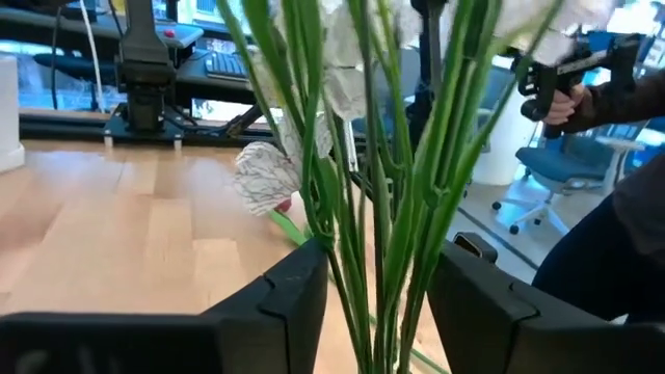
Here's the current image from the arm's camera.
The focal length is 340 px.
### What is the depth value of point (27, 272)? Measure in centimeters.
I'd estimate 30.2 cm.

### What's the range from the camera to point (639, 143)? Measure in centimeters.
214.9 cm.

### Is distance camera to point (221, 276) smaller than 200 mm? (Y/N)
N.

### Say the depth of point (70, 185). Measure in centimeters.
It's roughly 43.9 cm from the lens.

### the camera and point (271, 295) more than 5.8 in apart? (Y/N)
N.

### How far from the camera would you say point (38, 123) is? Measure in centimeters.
About 54.6 cm from the camera.

